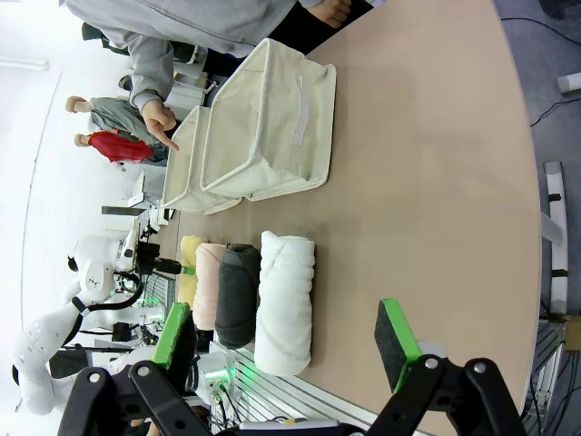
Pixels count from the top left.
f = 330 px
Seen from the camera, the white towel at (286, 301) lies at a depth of 462 millimetres.
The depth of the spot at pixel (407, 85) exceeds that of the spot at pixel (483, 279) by 110 millimetres.
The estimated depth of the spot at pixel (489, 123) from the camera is 290 millimetres.
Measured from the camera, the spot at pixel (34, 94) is 3733 millimetres away.
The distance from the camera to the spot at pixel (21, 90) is 3579 millimetres.
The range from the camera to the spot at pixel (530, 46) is 930 millimetres.
